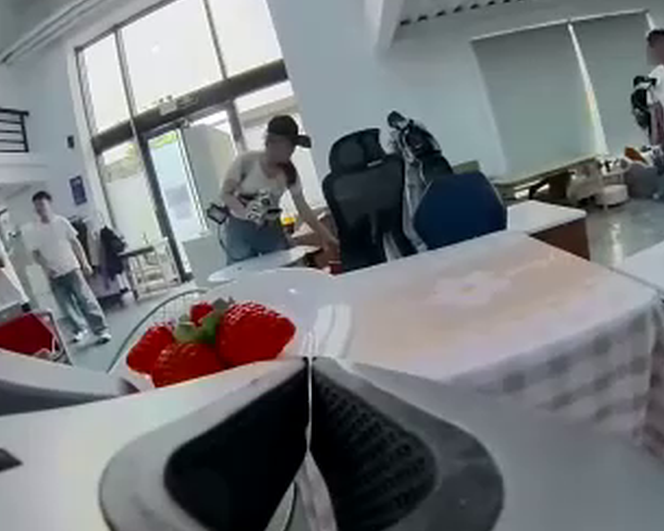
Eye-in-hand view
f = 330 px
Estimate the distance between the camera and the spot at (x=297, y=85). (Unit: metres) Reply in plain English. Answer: Depth: 3.8 metres.
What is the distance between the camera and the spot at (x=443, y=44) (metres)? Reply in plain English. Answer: Approximately 3.6 metres.
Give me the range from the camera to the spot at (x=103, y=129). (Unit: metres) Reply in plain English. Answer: 4.3 metres.
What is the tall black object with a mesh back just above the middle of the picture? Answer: It is an office chair with a headrest.
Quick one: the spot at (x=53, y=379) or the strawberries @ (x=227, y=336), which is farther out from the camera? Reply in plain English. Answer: The farther one is the strawberries @ (x=227, y=336).
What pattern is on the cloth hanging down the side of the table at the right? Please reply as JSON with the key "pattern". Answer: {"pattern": "checkered"}
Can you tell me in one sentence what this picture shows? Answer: A gripper's view of a bright room shows red strawberries near a table with a cloth, with people, chairs and tall windows in the background.
